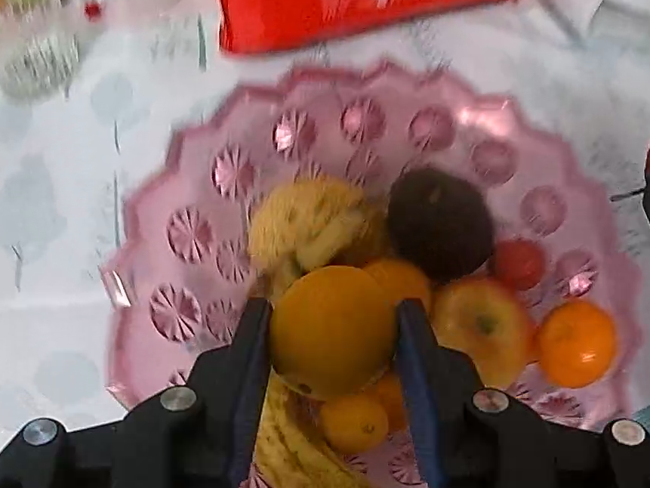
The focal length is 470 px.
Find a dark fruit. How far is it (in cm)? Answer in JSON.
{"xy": [442, 224], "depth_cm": 21.5}
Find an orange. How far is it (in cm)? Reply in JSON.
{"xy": [333, 325], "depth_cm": 10.5}
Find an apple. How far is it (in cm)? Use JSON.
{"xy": [481, 325], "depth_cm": 20.5}
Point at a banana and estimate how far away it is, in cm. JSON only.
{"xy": [330, 477], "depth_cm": 15.8}
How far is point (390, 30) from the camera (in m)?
0.385
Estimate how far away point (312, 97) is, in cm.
26.7
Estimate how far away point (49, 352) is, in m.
0.233
